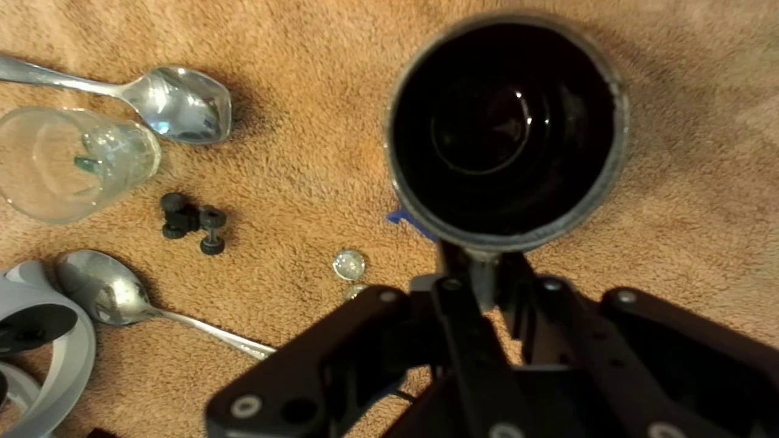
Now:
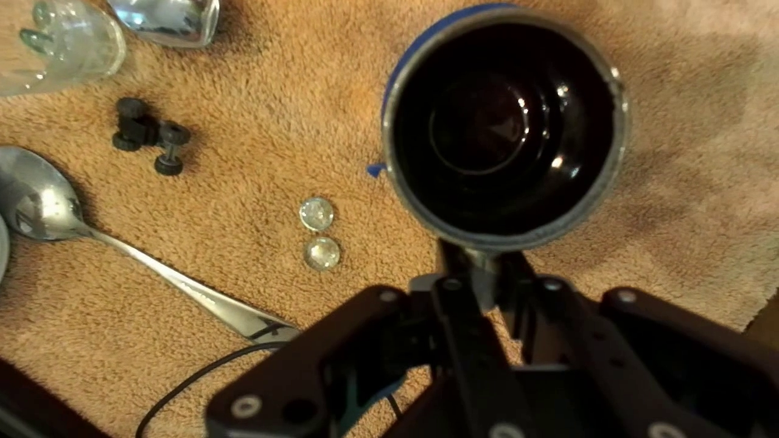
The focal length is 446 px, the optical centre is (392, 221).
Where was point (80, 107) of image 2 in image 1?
[132, 208]
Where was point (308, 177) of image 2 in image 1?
[335, 234]
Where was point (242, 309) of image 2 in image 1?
hidden
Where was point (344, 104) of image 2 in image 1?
[356, 162]
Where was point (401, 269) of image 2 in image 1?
hidden
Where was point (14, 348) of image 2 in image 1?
[113, 420]
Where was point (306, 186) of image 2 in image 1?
[335, 241]
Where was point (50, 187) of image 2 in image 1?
[119, 278]
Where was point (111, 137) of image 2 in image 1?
[161, 228]
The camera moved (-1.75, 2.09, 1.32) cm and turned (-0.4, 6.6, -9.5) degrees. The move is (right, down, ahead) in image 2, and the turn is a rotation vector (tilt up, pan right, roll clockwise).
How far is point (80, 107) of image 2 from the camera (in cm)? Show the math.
Same point in image 1: (132, 208)
Lens distortion: small
With the camera's turn undone = (132, 208) rotated by (0.4, -6.6, 9.5) degrees = (65, 153)
Shift in y = 153 - 107 = 46 px
Pixels from centre = 153 - 221 = -68 px
Depth = (focal length · move down - pixels from centre · move ahead) / shift = (446 · 2.09 - (-68) · 1.32) / 46 = (932.14 - (-89.76)) / 46 = 1021.9 / 46 = 22.2 cm
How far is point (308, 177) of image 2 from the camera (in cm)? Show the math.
Same point in image 1: (335, 234)
Lens distortion: small
With the camera's turn undone = (335, 234) rotated by (0.4, -6.6, 9.5) degrees = (281, 217)
Shift in y = 217 - 177 = 40 px
Pixels from centre = 217 - 221 = -4 px
Depth = (focal length · move down - pixels from centre · move ahead) / shift = (446 · 2.09 - (-4) · 1.32) / 40 = (932.14 - (-5.28)) / 40 = 937.42 / 40 = 23.4 cm
